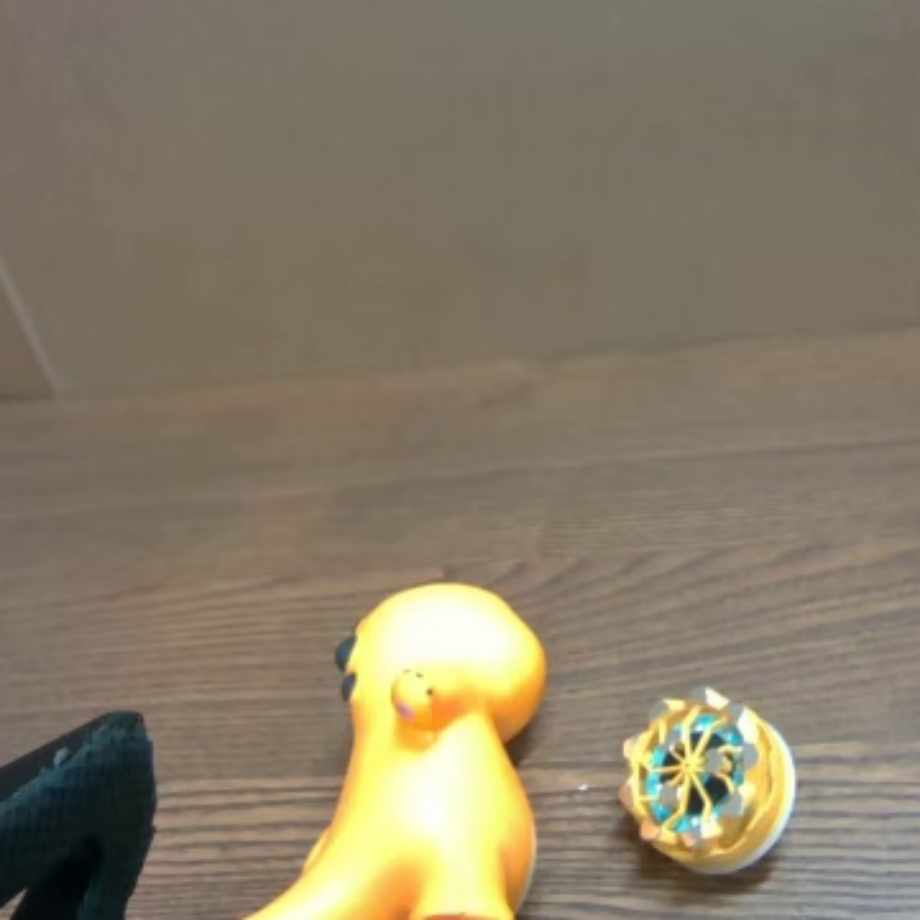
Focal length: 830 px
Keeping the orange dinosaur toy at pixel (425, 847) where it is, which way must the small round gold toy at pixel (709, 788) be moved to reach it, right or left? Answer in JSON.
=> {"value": "left"}
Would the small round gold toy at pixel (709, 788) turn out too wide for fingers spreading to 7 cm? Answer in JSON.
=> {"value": false}
